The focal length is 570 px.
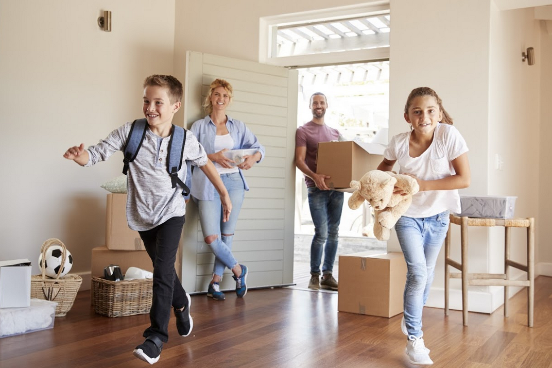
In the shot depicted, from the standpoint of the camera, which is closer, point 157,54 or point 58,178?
point 58,178

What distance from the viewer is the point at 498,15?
410 cm

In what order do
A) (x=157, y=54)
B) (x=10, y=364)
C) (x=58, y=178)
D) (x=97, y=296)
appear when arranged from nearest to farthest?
(x=10, y=364), (x=97, y=296), (x=58, y=178), (x=157, y=54)

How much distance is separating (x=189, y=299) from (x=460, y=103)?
233 cm

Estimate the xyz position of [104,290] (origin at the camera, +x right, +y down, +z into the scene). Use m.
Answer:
(-1.03, 0.64, 3.45)

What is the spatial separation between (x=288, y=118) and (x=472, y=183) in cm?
161

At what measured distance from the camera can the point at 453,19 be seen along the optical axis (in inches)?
158

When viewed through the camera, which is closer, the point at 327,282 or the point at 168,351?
the point at 168,351

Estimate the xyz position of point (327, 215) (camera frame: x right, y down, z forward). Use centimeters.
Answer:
(44, 27, 488)

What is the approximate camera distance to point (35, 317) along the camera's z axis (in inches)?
122

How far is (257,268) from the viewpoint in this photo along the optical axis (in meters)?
4.61

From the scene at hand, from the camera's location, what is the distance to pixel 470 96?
156 inches

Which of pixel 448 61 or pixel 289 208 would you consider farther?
pixel 289 208

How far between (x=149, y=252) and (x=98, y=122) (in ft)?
7.42

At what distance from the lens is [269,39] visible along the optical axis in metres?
4.90

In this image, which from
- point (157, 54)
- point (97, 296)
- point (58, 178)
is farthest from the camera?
point (157, 54)

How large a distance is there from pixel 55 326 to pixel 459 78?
9.97 feet

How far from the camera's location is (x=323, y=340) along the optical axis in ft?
9.90

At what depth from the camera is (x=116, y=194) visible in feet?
13.4

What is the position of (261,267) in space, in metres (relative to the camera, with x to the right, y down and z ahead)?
(-0.11, 0.67, 4.63)

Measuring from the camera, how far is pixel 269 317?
3.56 metres

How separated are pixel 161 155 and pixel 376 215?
1.02m

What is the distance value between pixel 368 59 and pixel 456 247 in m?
1.56
